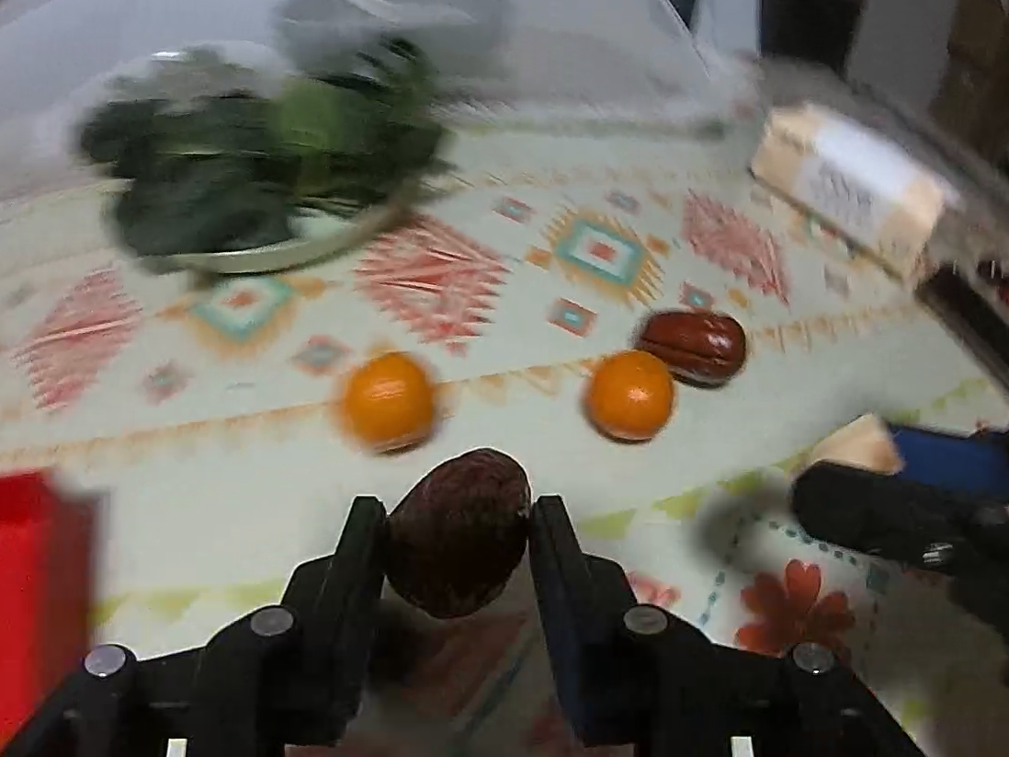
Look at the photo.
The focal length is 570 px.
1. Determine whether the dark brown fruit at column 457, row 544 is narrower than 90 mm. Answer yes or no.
Yes
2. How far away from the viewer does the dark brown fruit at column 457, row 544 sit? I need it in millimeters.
112 mm
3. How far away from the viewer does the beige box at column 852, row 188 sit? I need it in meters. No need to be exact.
0.29 m
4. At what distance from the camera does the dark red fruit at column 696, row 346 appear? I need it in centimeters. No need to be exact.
22 cm
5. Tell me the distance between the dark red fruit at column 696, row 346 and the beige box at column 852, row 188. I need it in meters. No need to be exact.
0.21 m
